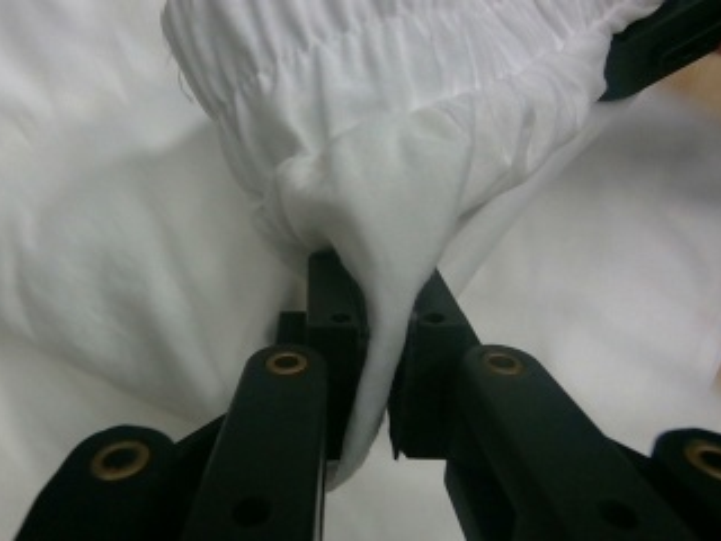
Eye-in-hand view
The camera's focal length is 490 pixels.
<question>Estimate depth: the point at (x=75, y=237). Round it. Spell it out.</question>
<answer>Twenty centimetres.</answer>
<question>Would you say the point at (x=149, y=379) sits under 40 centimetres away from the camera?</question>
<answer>Yes.</answer>
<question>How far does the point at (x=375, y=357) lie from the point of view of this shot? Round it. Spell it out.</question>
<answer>Eight centimetres.</answer>
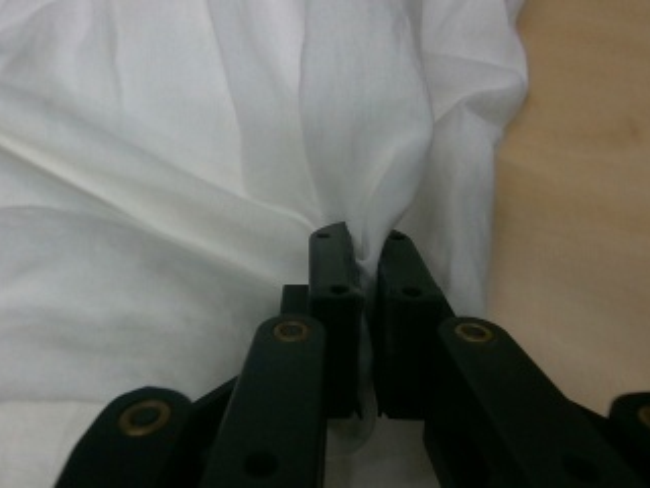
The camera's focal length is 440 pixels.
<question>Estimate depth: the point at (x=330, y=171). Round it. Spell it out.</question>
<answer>Fourteen centimetres.</answer>
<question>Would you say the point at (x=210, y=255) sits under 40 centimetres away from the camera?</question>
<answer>Yes.</answer>
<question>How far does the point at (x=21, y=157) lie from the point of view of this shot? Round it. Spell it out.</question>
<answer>Eighteen centimetres.</answer>
